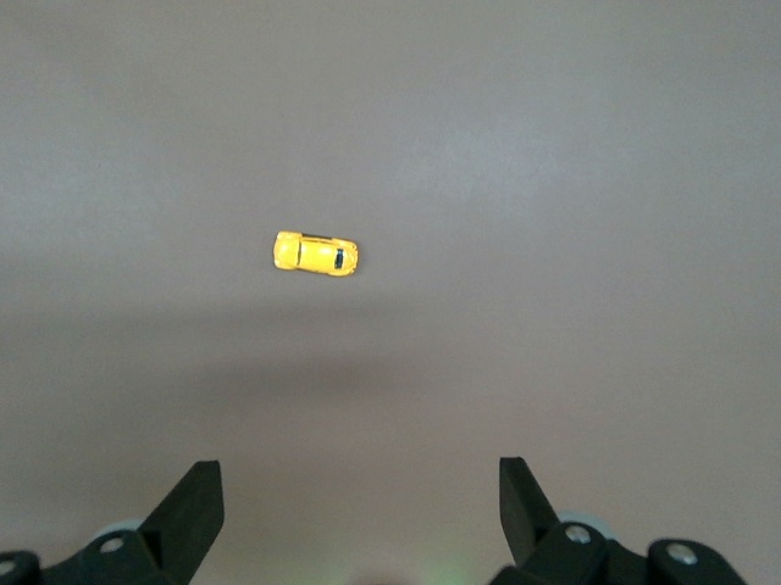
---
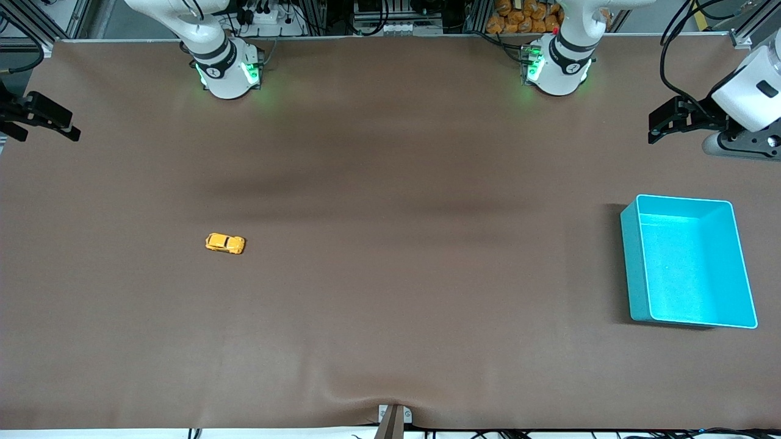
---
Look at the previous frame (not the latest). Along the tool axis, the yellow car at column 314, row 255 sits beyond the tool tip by 41.7cm.
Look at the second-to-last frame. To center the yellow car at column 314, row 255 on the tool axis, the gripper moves 8.1cm to the left and 5.9cm up.
